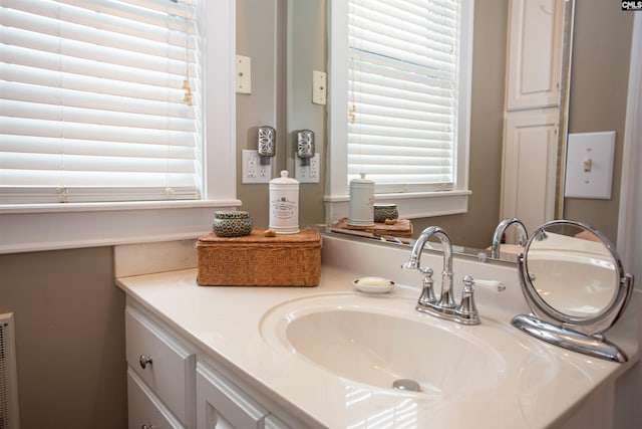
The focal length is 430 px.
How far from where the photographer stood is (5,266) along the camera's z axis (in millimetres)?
1065

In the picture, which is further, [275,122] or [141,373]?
[275,122]

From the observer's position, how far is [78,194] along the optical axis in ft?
3.82

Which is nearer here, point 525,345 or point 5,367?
point 525,345

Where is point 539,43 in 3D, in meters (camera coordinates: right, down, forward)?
(0.43, -0.33, 0.83)

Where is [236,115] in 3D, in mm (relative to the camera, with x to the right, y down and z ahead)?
(-279, -327, 1399)

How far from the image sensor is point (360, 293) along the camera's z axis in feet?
3.44

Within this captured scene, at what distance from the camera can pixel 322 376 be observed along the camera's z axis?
615 mm

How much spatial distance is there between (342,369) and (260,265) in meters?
0.38

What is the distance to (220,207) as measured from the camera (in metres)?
1.38

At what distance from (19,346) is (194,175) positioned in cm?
65

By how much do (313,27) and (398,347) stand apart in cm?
111

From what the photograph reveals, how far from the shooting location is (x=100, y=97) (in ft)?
3.90

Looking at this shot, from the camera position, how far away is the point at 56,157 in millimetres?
1134

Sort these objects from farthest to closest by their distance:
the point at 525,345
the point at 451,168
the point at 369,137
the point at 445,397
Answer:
1. the point at 369,137
2. the point at 451,168
3. the point at 525,345
4. the point at 445,397

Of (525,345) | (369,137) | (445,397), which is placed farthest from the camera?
(369,137)

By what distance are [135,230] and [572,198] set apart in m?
1.10

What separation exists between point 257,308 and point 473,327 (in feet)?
1.47

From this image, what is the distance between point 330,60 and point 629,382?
3.88 feet

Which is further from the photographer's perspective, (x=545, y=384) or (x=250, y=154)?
(x=250, y=154)

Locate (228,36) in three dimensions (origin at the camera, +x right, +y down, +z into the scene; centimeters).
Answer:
(-30, -57, 136)

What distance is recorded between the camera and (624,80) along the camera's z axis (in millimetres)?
712

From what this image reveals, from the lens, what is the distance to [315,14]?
1.47 metres
